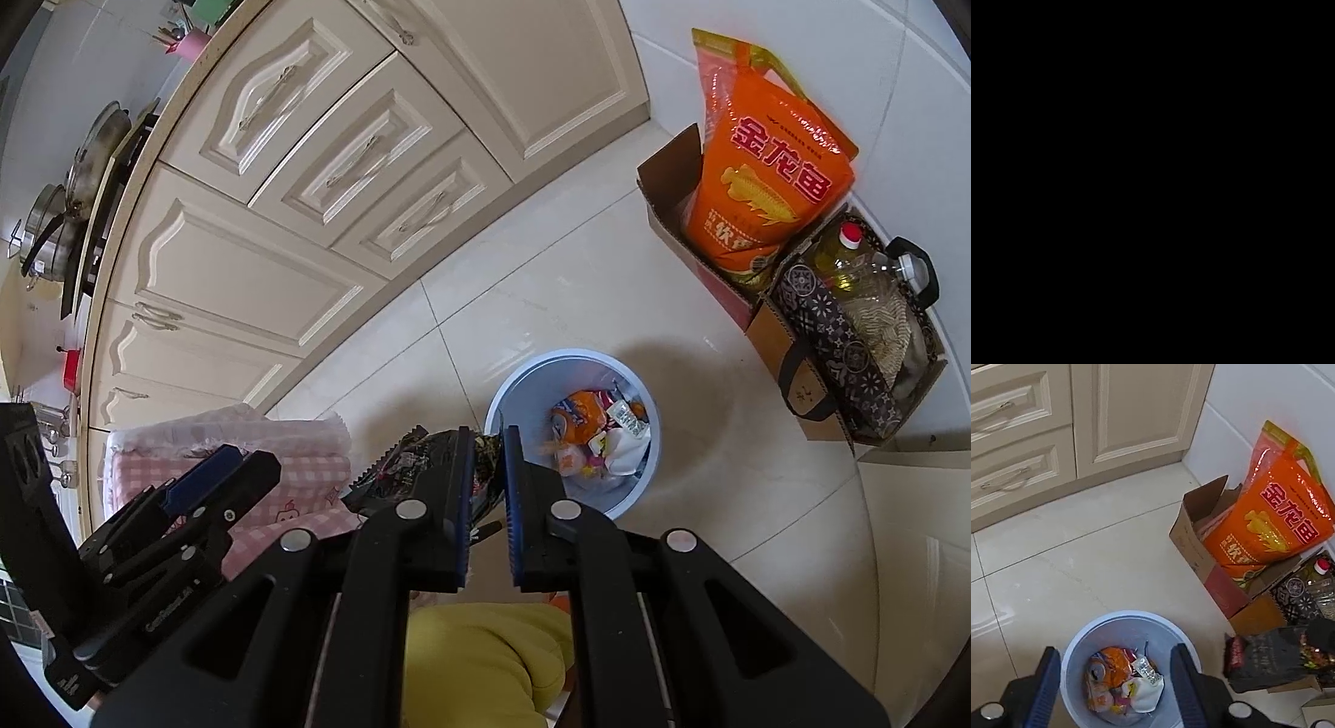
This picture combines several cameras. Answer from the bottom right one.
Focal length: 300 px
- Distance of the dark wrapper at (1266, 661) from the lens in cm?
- 14.3 centimeters.
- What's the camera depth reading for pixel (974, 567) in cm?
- 77.4 centimeters from the camera.
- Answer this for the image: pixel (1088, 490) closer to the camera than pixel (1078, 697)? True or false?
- False
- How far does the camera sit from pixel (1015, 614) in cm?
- Its depth is about 73.4 centimeters.
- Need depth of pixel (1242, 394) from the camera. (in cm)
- I'd say 69.7 centimeters.
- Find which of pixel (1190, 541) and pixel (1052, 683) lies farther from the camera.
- It would be pixel (1190, 541).
